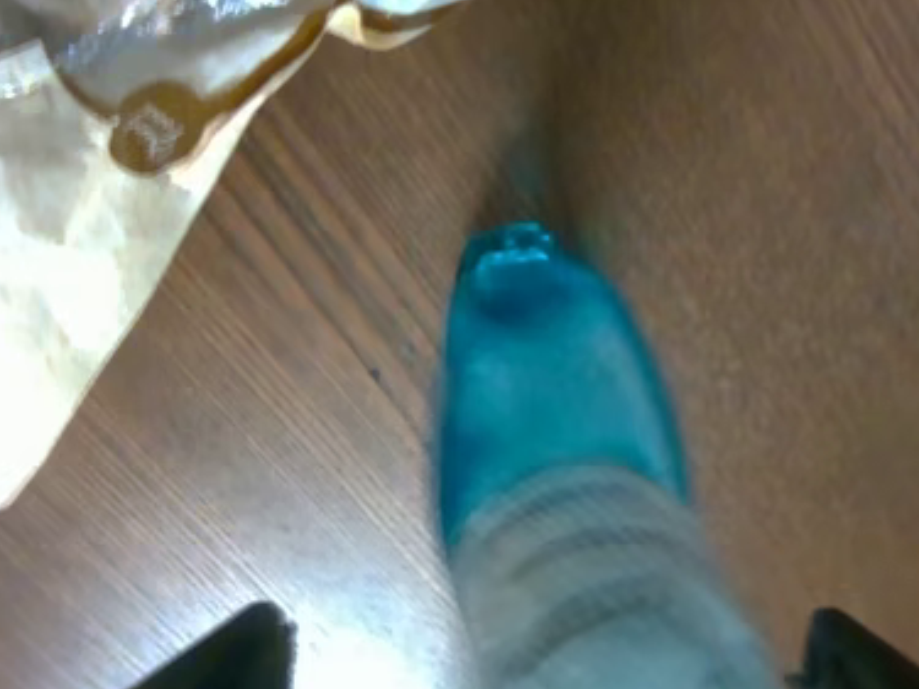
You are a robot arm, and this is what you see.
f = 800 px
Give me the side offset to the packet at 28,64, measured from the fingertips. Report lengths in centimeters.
12.0 cm left
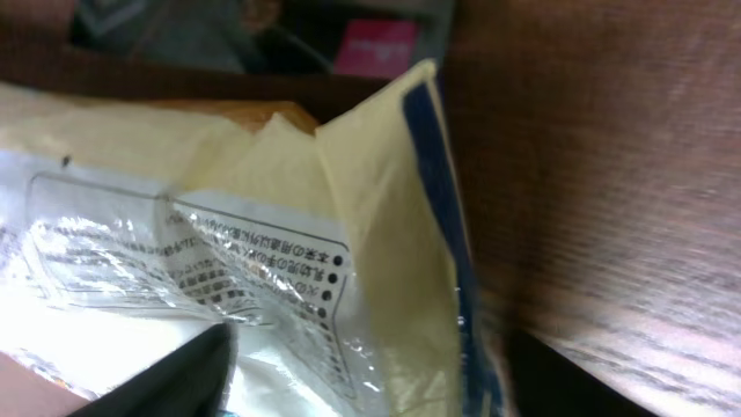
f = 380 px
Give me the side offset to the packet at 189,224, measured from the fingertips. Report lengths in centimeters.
3.7 cm left
